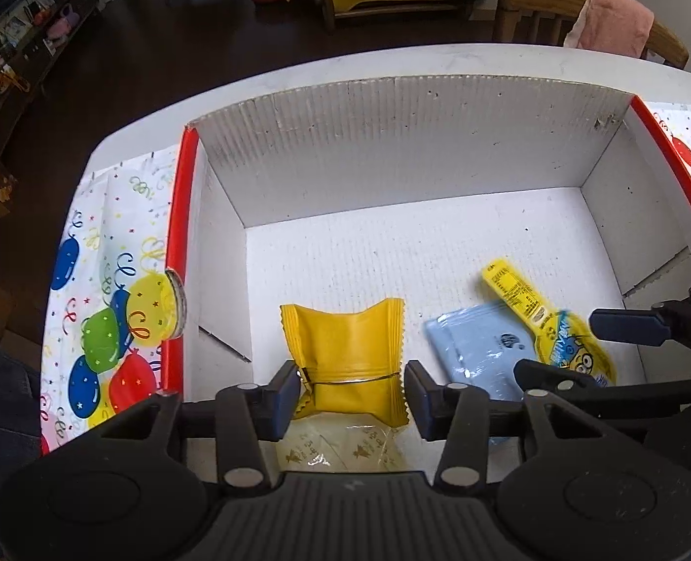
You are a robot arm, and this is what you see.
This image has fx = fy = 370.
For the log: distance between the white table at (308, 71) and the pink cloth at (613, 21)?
63.1 cm.

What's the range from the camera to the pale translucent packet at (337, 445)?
16.8 cm.

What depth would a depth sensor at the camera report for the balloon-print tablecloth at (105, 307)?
24.6 cm.

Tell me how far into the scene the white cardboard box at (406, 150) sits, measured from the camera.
21.4 cm.

